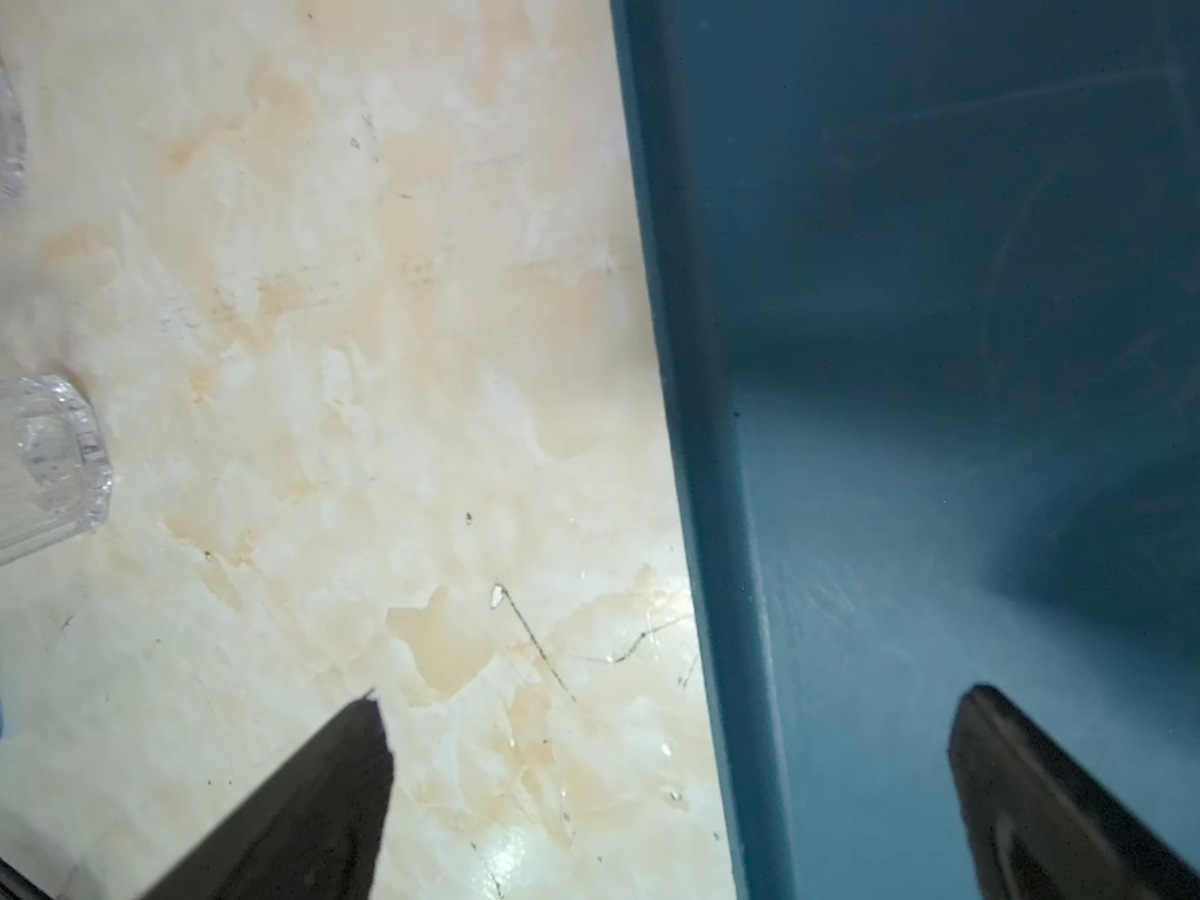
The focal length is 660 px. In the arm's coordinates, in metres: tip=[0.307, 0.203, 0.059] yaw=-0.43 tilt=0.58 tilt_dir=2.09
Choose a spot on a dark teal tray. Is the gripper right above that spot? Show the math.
Dark teal tray: pixel (1130, 109)
Going straight down, the gripper lands at: (788, 592)
Offset right in the picture ≈ 0.053 m
Offset up in the picture ≈ 0.085 m
Picture right, in the arm's axes = (cos(yaw), sin(yaw)) = (cos(-0.43), sin(-0.43)) = (0.909, -0.417)
Picture up, in the arm's axes = (-sin(yaw), cos(yaw)) = (0.417, 0.909)
Move = offset right × picture right + offset up × picture up = 0.053 × (0.909, -0.417) + 0.085 × (0.417, 0.909) = (0.084, 0.055) m
Goal = tip + move = (0.307, 0.203) + (0.084, 0.055) = (0.391, 0.258) m
Distance to move = √(0.084² + 0.055²) = 0.100 m
Lined up (within 0.02 m)? 0.100 ≥ 0.02, so no
